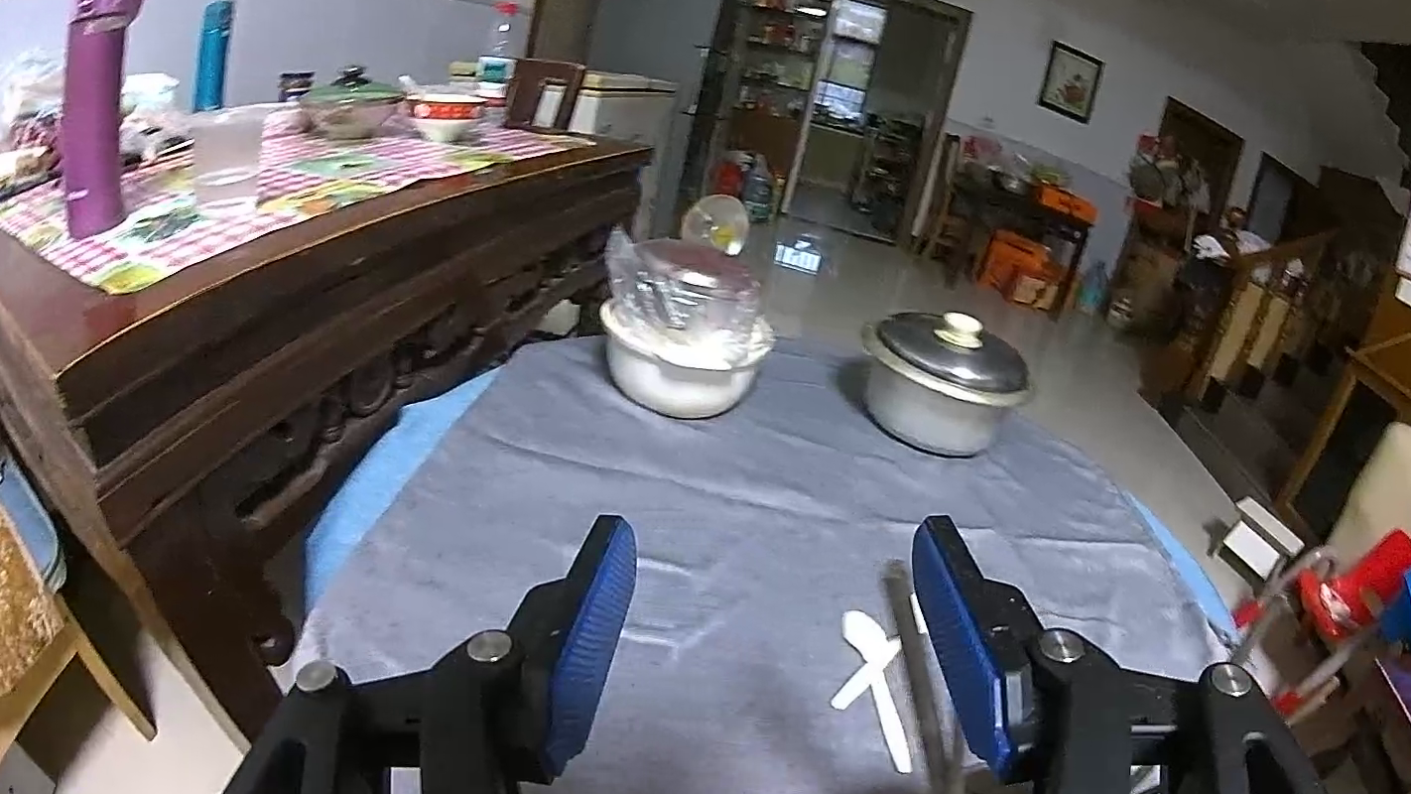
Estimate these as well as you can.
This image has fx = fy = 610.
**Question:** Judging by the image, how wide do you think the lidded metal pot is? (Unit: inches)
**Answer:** 7.6

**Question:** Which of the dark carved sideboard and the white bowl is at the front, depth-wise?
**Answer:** dark carved sideboard

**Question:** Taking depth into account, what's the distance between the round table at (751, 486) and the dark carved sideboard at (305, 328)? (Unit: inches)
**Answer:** 15.8

